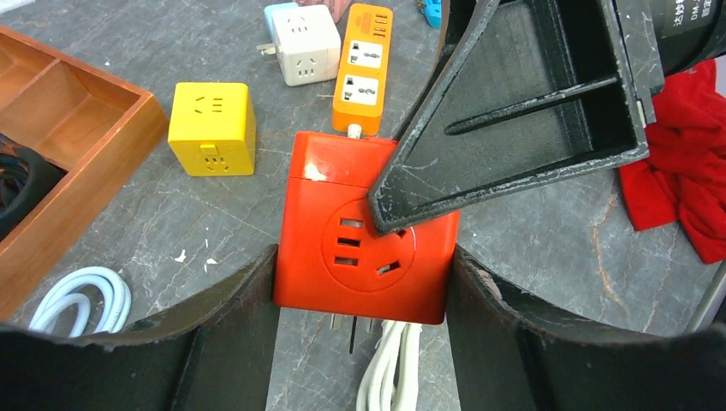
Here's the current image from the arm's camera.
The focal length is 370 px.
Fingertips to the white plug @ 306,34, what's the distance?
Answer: 0.281 m
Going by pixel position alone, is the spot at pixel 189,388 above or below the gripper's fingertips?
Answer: below
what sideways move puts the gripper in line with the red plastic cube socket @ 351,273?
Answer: 0.004 m to the left
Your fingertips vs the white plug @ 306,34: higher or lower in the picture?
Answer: lower
